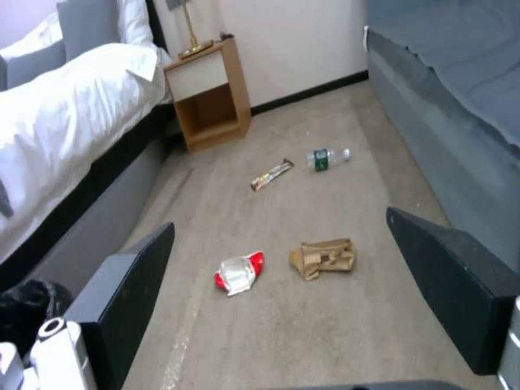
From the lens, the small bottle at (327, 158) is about 108.5 cm away.
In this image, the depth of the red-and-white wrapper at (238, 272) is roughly 78.6 cm.
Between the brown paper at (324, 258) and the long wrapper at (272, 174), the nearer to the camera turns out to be the brown paper.
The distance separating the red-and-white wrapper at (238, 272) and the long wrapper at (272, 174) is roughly 49.8 cm.
